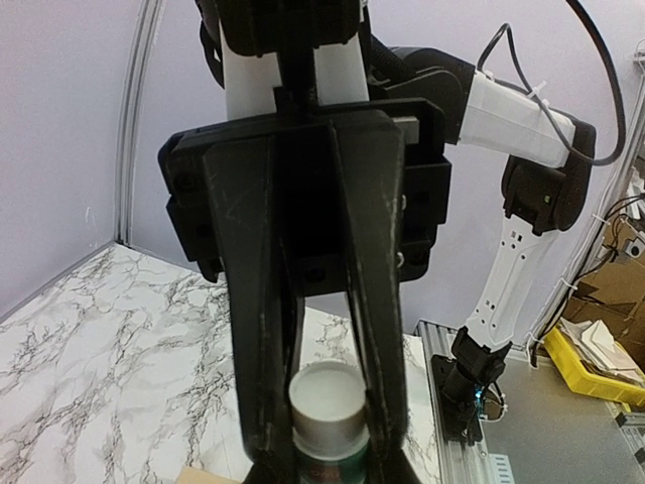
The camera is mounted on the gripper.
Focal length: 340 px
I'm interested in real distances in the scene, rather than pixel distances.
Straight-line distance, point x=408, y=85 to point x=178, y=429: 42.9cm.
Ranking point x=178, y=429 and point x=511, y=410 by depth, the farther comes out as point x=511, y=410.
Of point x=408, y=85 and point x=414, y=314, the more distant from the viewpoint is point x=414, y=314.
